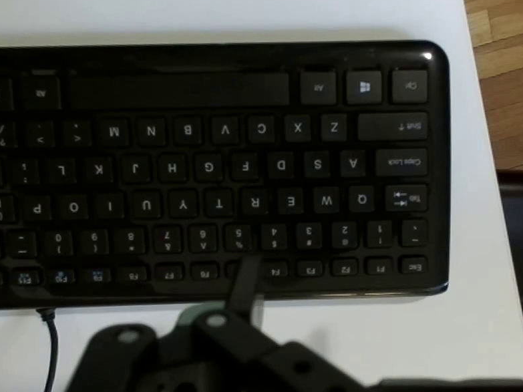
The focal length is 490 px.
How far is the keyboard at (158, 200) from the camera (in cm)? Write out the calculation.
Physical span ≈ 13.6 cm
Edge pixels: (155, 46), (160, 302)
Span in pixels = √((160 − 155)² + (302 − 46)²) = 256 px
Depth = focal length × physical span / span in pixels = 490 × 13.6 / 256 = 26.0 cm
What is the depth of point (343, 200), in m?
0.263
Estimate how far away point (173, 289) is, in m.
0.268
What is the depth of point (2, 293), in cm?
26.5
